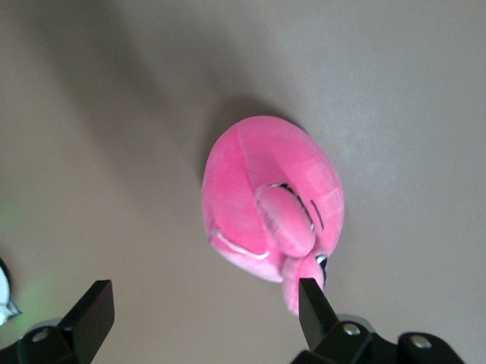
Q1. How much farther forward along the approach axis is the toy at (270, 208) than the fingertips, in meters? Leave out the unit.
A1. 0.075

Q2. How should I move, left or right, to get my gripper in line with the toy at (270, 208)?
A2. right

